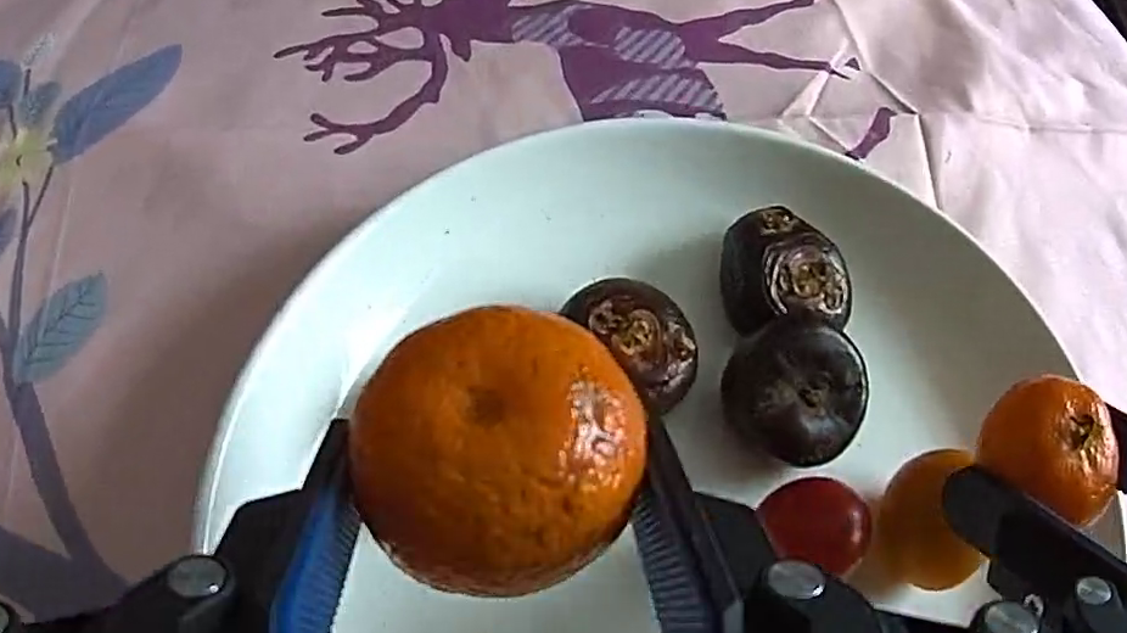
Tell me which of the red tomato and the mandarin at (x=495, y=431) is more distant from the lens.
Answer:
the red tomato
Looking at the mandarin at (x=495, y=431), how wide is it? A rough figure will do.
Answer:
4 centimetres
